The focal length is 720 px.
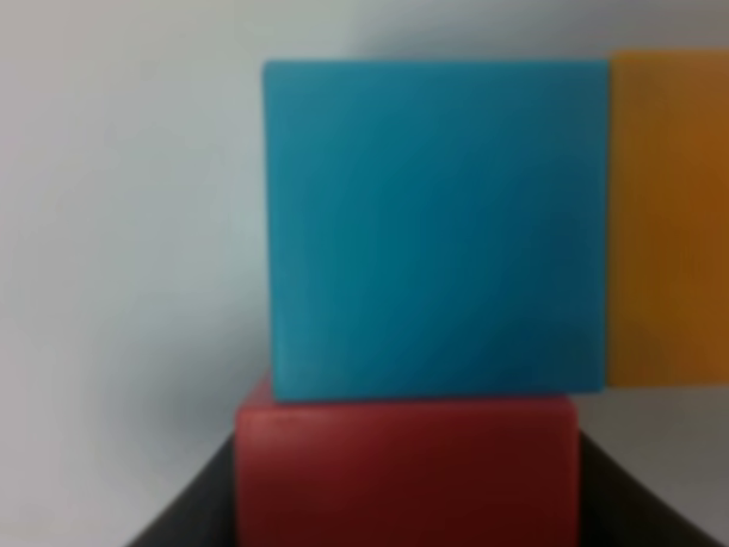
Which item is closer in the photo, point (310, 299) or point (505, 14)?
point (310, 299)

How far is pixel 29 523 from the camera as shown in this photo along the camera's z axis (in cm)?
16.4

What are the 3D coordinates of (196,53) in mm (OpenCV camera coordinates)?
(-34, -45, 148)

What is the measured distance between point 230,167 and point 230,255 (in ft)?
0.060

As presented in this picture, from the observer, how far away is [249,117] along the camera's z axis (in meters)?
0.148

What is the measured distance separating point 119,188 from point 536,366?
0.313 feet

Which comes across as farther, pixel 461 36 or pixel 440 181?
pixel 461 36

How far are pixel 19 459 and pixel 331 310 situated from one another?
0.331ft

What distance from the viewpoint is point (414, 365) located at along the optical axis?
0.103 meters

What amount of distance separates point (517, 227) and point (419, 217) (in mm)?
14

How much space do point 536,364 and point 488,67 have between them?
0.137 feet

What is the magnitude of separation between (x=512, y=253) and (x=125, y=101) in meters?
0.091

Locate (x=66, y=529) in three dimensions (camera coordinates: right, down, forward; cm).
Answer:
(-3.5, 3.0, 8.6)

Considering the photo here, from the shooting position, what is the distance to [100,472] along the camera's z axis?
160 mm

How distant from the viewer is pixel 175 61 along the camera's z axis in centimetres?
14.9

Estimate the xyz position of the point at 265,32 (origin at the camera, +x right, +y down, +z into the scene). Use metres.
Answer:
(-0.020, -0.048, 0.146)

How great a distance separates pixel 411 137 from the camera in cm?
9.8

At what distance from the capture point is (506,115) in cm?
9.9

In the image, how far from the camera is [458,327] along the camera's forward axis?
103 millimetres

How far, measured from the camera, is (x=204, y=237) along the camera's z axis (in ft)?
0.499

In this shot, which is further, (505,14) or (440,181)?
(505,14)
